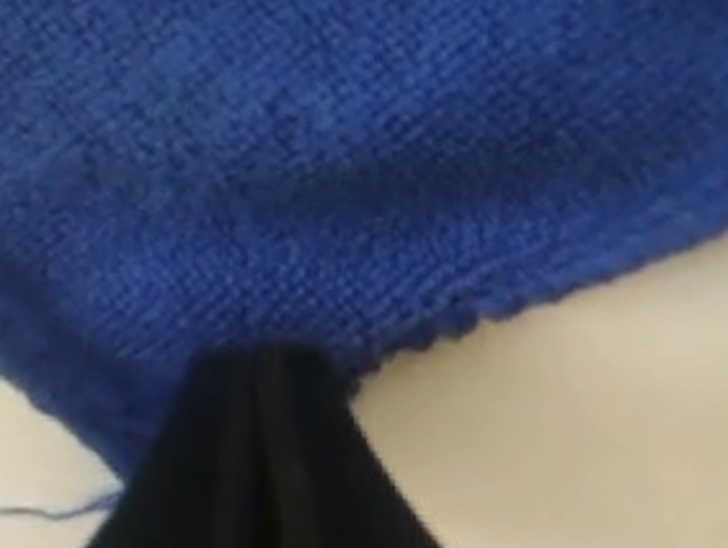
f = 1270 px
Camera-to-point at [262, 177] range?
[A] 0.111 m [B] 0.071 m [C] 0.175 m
A
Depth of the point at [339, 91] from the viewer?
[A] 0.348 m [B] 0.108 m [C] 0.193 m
B
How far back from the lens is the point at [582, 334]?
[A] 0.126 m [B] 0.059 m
A
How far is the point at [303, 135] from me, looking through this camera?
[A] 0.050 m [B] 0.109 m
B
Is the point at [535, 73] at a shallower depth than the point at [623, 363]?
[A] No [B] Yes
B
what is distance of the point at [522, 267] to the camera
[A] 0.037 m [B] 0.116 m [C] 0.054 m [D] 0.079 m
B
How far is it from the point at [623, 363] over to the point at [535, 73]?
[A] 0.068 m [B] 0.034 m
B
